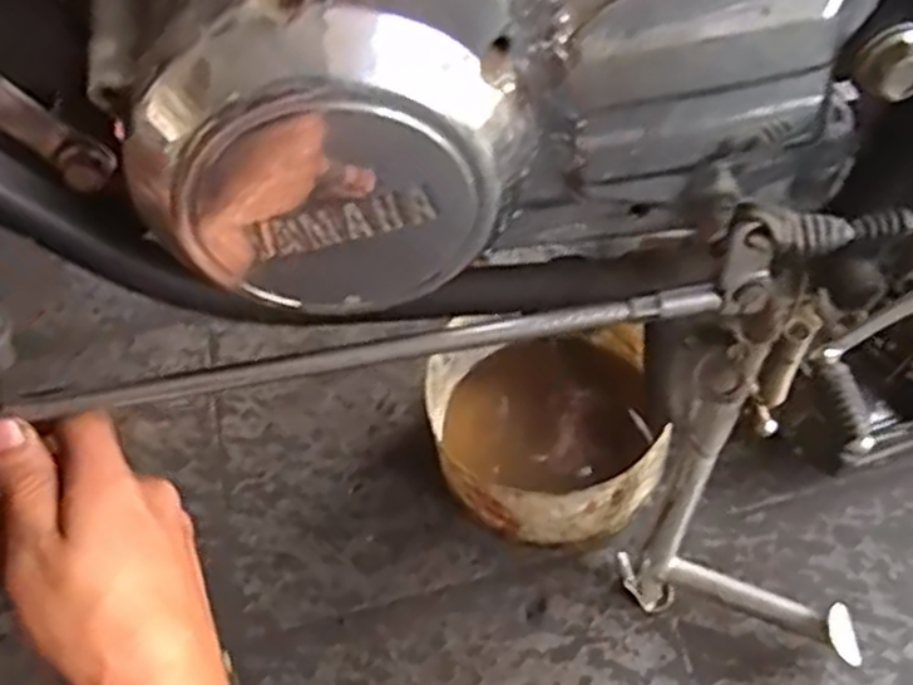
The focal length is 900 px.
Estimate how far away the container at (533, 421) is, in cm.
67.0
